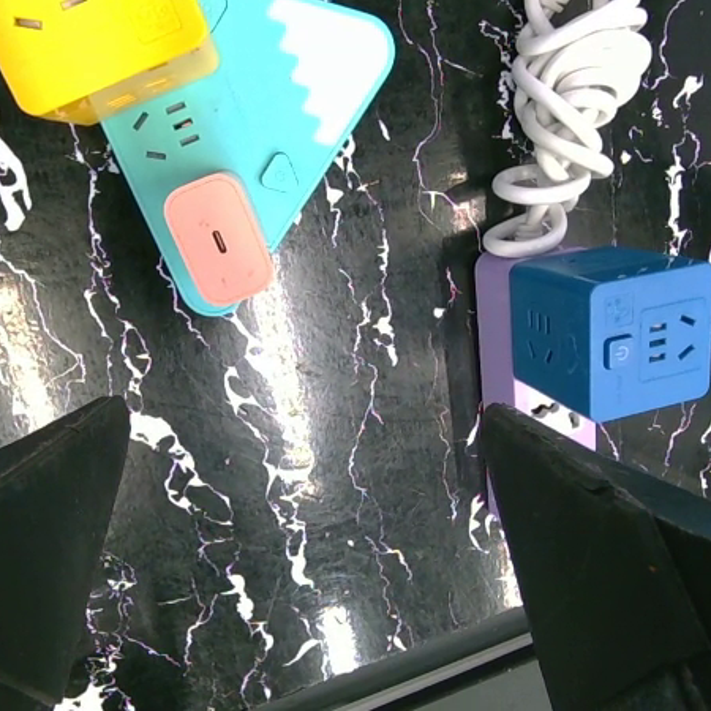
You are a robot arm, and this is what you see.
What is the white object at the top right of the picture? A coiled white cable
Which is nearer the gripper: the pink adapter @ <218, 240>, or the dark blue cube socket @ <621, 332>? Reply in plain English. It's the pink adapter.
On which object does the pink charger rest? The turquoise power strip
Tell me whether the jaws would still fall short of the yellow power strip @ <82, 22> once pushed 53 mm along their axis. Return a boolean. true
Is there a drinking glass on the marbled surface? No, there is no drinking glass on the marbled surface.
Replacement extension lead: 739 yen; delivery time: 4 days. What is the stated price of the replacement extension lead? The stated price of the replacement extension lead is 739 yen.
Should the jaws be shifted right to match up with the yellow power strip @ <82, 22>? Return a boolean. false
